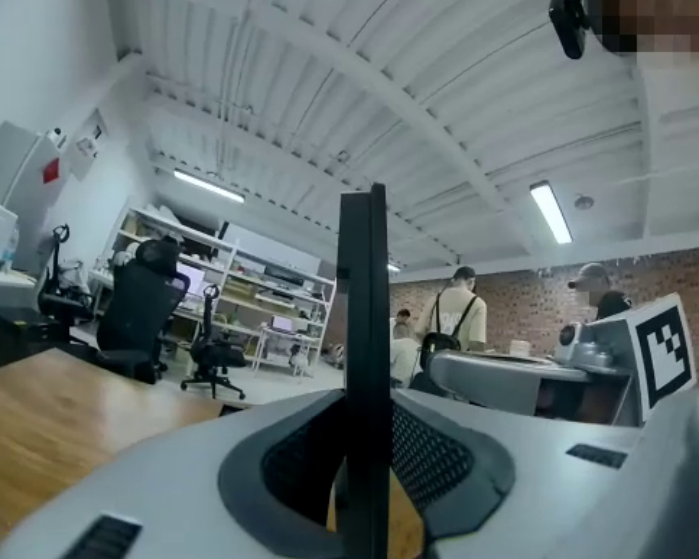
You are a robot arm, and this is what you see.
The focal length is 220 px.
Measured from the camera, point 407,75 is 1.27 m away.
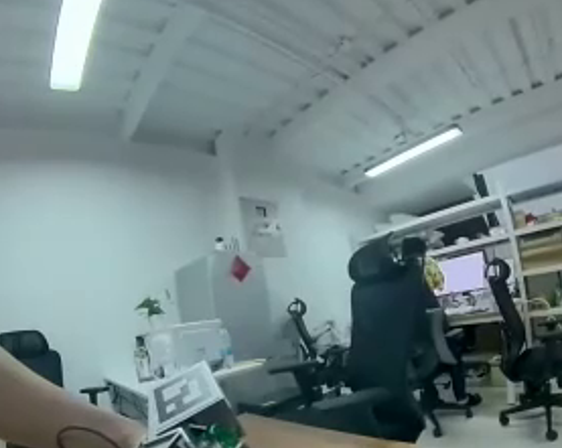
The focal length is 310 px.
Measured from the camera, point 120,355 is 1.99 m away.
